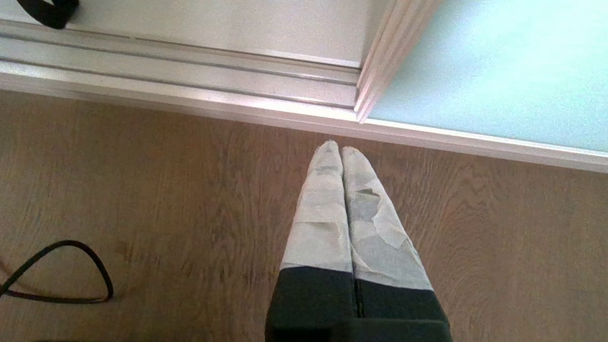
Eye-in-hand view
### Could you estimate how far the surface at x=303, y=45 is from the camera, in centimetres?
55.8 cm

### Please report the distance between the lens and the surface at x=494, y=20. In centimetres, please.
28.1 cm

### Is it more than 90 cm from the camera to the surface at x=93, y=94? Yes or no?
no

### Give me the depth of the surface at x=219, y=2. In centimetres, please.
56.4 cm

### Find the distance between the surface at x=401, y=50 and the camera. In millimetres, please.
339 mm

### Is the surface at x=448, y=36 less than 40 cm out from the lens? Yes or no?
yes

